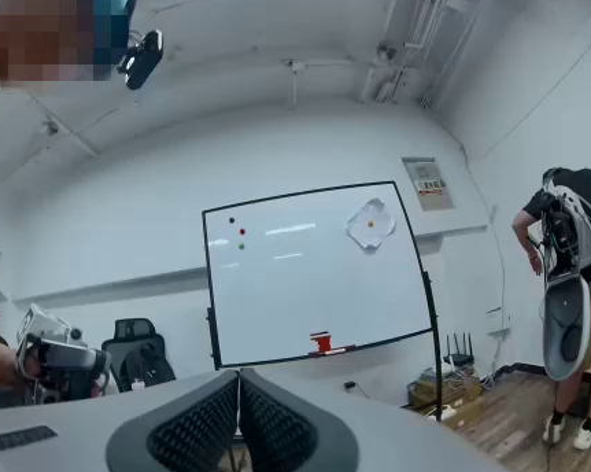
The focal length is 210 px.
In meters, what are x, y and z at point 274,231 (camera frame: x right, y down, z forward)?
(-0.109, -0.027, 1.123)

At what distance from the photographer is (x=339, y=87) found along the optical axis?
1.985 m

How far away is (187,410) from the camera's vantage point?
0.051 metres

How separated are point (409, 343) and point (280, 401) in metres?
1.959

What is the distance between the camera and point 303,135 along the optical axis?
1856 mm

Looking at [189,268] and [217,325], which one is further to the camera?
[189,268]

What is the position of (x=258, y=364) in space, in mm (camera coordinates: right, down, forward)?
(-165, 646, 910)

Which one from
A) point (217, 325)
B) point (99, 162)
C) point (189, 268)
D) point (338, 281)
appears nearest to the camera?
point (217, 325)

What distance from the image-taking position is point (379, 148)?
1.923 meters

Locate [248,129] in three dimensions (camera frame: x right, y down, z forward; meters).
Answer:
(-0.390, -0.992, 1.819)

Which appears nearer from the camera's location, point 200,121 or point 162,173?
point 162,173

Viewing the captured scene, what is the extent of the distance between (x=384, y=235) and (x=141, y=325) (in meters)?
1.766

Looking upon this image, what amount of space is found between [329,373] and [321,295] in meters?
0.824

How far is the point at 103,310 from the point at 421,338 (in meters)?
2.802

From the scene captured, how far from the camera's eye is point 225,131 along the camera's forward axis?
1.794 meters

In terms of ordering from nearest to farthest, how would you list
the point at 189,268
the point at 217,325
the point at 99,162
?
the point at 217,325
the point at 189,268
the point at 99,162

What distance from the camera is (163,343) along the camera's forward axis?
122.6cm

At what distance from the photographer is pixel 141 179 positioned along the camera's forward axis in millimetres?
1556

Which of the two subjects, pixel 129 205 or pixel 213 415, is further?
pixel 129 205

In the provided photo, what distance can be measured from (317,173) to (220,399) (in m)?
1.779

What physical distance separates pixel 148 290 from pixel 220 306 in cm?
87.8

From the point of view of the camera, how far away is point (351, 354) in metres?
1.462

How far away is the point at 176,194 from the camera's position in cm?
154.4
